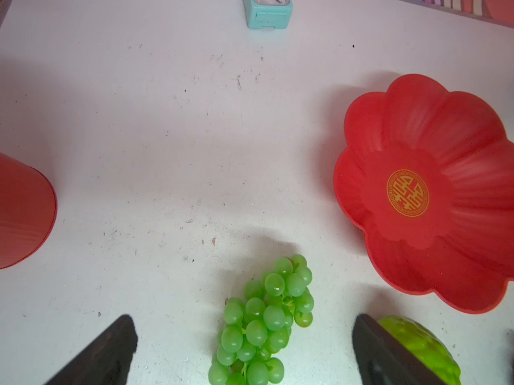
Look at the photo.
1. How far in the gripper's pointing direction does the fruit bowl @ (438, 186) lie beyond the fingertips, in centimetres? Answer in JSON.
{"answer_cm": 22.8}
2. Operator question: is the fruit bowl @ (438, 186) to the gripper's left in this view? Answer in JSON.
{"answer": false}
